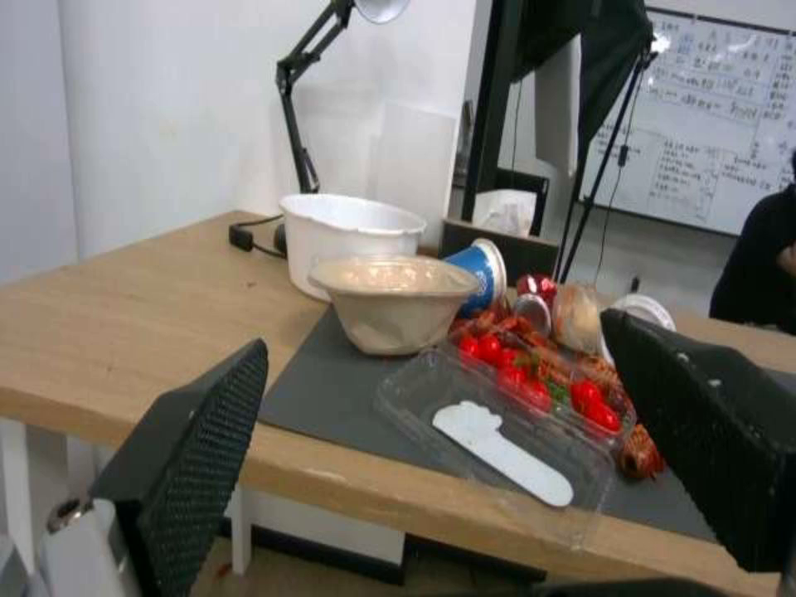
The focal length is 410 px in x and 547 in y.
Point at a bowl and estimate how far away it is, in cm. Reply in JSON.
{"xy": [396, 303], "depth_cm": 41.3}
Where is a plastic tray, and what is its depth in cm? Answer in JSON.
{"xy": [435, 380], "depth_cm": 41.2}
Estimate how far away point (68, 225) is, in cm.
93.3
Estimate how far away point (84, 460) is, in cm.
103.6
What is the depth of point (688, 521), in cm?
31.3
